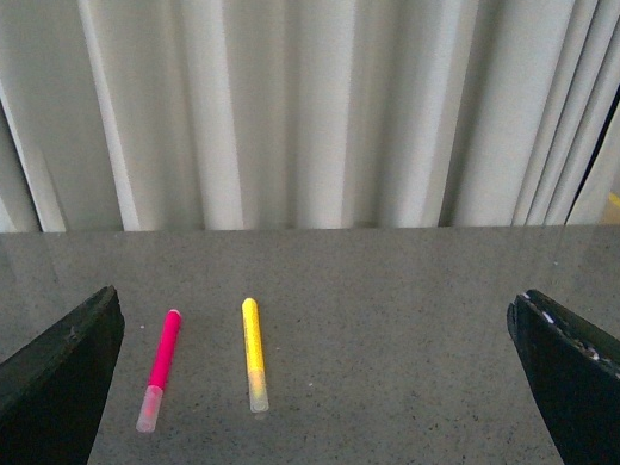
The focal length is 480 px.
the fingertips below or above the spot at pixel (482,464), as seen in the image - above
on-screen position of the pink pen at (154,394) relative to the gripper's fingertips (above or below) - below
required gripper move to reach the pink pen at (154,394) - 110 mm to the left, 288 mm down, 196 mm forward
